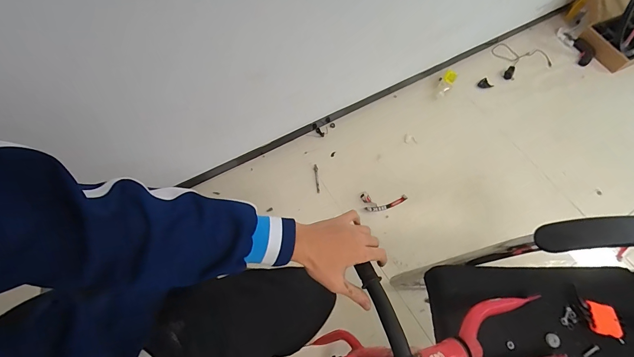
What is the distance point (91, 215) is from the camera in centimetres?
31.3

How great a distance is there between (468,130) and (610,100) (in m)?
0.78

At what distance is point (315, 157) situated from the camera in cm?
120.9

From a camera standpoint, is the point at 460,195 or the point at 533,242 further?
the point at 460,195

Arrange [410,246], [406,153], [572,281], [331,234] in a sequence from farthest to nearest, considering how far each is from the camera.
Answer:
[406,153] → [410,246] → [572,281] → [331,234]

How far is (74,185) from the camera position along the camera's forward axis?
1.012ft

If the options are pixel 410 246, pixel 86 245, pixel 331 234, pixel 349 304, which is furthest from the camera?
pixel 410 246

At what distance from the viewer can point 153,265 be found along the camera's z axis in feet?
1.16

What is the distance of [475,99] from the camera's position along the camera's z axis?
143.3 cm

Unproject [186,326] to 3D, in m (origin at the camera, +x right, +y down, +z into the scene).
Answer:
(-0.199, 0.225, 0.488)

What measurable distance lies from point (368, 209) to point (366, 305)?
0.71 m

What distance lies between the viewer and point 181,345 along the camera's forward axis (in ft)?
1.56

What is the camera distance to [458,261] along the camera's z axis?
662 millimetres

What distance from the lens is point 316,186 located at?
1158mm

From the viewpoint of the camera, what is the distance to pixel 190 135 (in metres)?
0.78

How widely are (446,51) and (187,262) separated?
4.495ft

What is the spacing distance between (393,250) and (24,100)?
100.1 centimetres

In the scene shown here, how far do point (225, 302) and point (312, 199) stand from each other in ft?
2.10

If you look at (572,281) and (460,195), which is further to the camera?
(460,195)

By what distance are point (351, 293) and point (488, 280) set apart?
0.32 m

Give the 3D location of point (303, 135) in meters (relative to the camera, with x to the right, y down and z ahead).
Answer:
(-0.051, -0.167, 1.243)

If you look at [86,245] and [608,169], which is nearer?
[86,245]

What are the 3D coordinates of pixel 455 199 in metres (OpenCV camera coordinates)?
(0.506, 0.079, 1.177)
